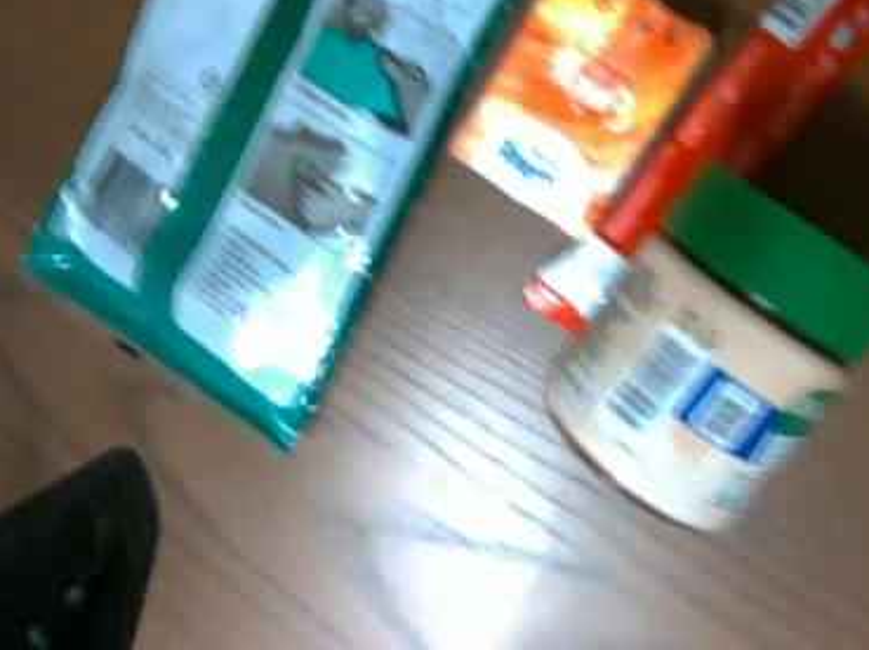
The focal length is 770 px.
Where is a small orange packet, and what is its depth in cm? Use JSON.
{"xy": [594, 76], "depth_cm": 23.1}
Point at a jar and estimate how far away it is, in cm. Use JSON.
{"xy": [698, 382], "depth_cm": 18.8}
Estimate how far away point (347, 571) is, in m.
0.292
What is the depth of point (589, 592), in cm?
26.8
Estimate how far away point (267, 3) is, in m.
0.276
